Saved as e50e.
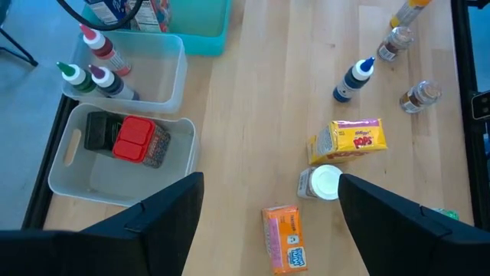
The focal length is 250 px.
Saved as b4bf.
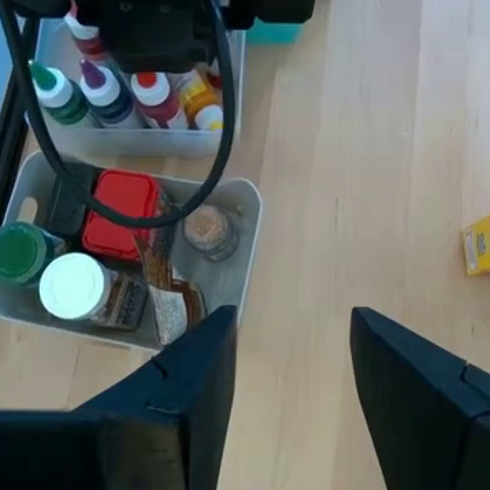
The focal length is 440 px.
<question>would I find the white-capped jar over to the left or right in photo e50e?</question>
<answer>Right</answer>
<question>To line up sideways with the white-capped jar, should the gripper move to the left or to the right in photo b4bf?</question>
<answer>Left</answer>
